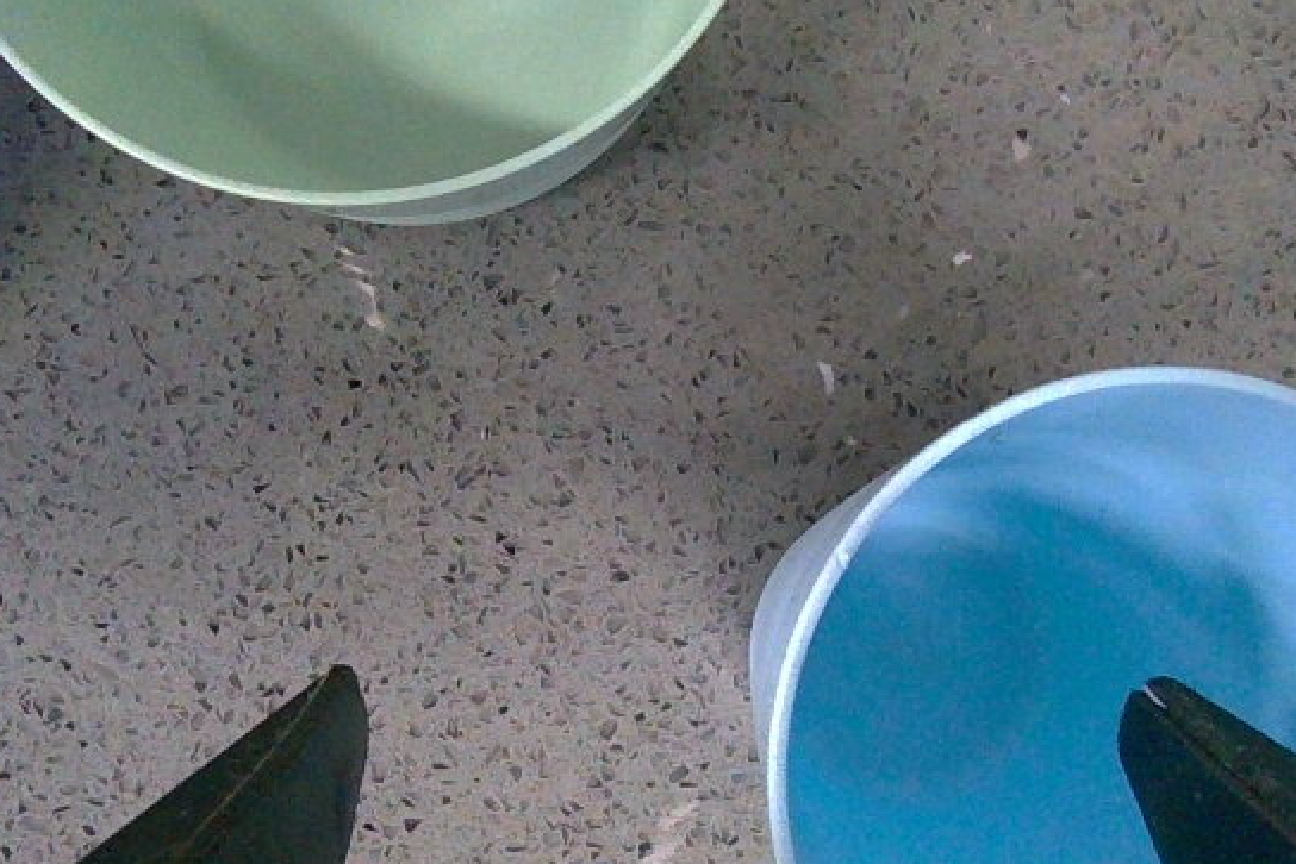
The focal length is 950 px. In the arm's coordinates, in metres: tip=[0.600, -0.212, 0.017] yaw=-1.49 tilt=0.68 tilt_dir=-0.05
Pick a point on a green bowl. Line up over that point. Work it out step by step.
Green bowl: pixel (344, 39)
Going straight down, the gripper lands at: (735, 706)
Error right in the image ≈ -0.059 m
Error up in the image ≈ 0.111 m
Image right, in the arm's axes = (cos(yaw), sin(yaw)) = (cos(-1.49), sin(-1.49)) = (0.081, -0.997)
Image up, in the arm's axes = (-sin(yaw), cos(yaw)) = (0.997, 0.081)
Move = error right × image right + error up × image up = -0.059 × (0.081, -0.997) + 0.111 × (0.997, 0.081) = (0.106, 0.068) m
Target = tip + move = (0.600, -0.212) + (0.106, 0.068) = (0.706, -0.144) m
Distance to move = √(0.106² + 0.068²) = 0.126 m
Lined up before the move (within 0.02 m)? 0.126 ≥ 0.02, so no
